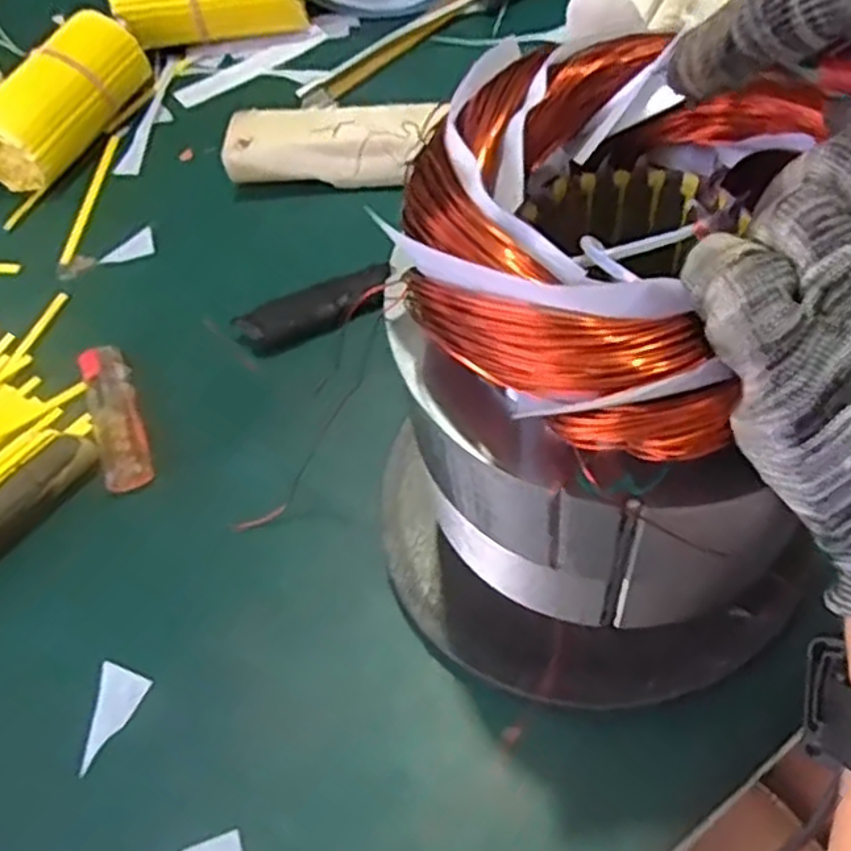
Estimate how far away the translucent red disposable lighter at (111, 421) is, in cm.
43.8
